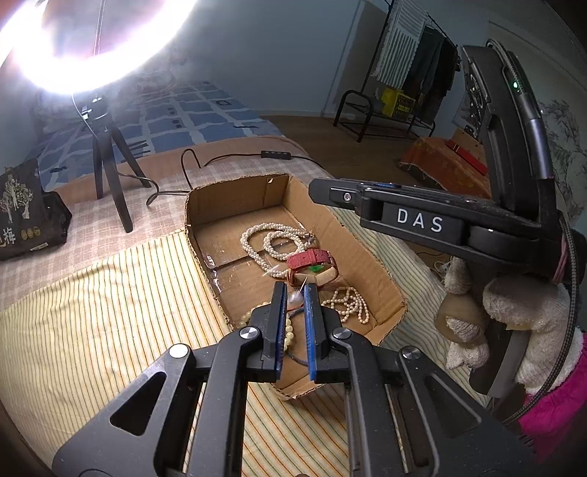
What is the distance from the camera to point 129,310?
0.655 ft

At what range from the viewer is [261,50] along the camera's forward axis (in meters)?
1.25

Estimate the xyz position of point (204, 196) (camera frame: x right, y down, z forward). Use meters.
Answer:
(-0.119, -0.046, 0.283)

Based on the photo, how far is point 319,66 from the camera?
156.8cm

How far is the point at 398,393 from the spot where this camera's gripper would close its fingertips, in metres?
0.09

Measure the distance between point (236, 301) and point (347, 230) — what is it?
6.26 inches

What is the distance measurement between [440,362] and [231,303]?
11.63 inches

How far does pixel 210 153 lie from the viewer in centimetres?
46.2

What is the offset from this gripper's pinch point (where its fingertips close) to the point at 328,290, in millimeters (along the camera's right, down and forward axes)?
(43, 39, 146)

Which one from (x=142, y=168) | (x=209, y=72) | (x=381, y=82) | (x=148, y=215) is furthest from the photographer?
(x=381, y=82)

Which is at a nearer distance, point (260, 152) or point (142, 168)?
point (142, 168)

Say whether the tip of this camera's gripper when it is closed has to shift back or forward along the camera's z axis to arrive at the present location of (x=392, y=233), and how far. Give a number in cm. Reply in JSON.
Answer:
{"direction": "back", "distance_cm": 4.7}

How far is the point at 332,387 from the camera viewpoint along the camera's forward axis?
19.7cm

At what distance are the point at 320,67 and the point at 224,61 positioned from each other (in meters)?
0.85

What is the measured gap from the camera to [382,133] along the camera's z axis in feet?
6.82

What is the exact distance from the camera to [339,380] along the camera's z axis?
0.07 meters

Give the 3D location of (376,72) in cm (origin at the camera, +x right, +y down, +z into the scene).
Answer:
(66.9, -127.9, 140.7)

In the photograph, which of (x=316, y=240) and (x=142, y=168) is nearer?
(x=316, y=240)

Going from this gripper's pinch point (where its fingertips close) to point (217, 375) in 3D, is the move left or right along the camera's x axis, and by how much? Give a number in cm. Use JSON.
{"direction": "left", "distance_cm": 2.4}

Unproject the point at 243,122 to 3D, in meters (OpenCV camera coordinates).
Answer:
(-0.167, -0.361, 0.674)

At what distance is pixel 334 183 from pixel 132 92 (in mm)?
1051

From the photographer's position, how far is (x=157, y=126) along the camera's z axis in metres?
0.57

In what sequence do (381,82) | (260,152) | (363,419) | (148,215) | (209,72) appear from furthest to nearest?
(381,82) → (209,72) → (260,152) → (148,215) → (363,419)

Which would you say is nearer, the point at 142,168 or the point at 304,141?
the point at 142,168

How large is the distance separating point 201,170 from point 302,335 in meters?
0.35

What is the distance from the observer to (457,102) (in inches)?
83.24

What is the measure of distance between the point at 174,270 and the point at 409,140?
8.971 ft
